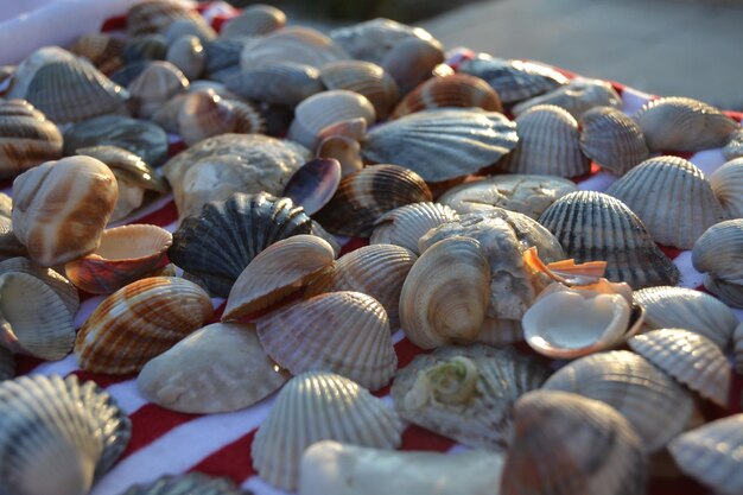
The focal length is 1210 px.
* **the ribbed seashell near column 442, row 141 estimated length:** 5.4 cm
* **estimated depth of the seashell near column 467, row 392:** 29.4 cm
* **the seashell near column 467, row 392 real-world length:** 3.7 cm
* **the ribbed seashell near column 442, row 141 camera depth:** 41.4 cm
